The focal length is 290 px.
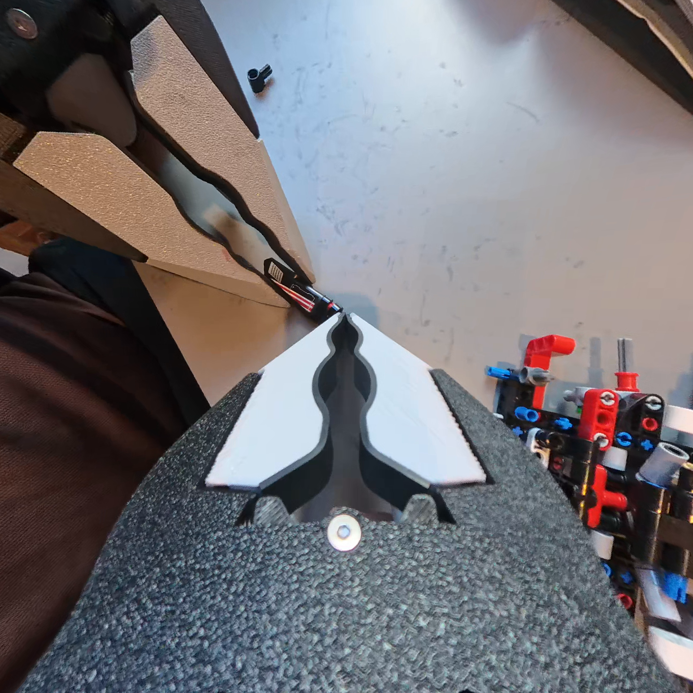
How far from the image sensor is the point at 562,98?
0.157 meters

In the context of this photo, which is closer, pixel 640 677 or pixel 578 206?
pixel 640 677

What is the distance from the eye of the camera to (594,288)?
0.473 ft

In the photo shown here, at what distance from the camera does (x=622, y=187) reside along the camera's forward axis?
0.487ft

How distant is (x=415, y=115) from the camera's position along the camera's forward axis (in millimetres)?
164

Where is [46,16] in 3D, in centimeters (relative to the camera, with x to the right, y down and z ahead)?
(-8.1, -9.0, 7.9)

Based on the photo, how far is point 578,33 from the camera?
0.525ft

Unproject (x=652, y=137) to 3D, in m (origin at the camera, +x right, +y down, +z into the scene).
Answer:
(0.157, -0.108, 0.150)

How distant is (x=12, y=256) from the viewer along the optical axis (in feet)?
2.778

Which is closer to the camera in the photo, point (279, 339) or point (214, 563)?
point (214, 563)

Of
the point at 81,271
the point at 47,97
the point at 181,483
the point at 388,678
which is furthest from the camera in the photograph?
the point at 81,271

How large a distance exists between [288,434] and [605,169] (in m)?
0.202

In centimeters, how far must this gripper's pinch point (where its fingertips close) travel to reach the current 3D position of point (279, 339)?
3.8

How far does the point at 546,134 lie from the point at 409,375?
162mm

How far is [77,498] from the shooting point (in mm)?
156

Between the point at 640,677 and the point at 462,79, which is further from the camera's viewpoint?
the point at 462,79

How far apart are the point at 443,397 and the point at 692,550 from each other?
8.9 cm

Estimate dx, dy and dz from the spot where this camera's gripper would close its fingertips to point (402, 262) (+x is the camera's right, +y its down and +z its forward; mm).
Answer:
(30, -31, 3)

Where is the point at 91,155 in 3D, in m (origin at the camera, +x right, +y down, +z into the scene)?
(-0.084, -0.063, 0.095)

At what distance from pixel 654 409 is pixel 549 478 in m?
0.086

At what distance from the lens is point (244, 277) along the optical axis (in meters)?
0.130

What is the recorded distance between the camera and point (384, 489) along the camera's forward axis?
0.072 m

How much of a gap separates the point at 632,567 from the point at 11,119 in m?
0.250

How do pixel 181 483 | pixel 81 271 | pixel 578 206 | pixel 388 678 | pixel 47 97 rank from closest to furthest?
pixel 388 678 < pixel 181 483 < pixel 47 97 < pixel 578 206 < pixel 81 271

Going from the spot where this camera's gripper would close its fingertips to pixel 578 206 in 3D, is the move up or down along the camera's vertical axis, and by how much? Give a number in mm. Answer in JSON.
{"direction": "up", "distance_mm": 58}

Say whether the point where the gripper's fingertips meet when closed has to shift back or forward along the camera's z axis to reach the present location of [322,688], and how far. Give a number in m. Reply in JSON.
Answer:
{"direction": "back", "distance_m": 0.116}

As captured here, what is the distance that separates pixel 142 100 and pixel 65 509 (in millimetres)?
191
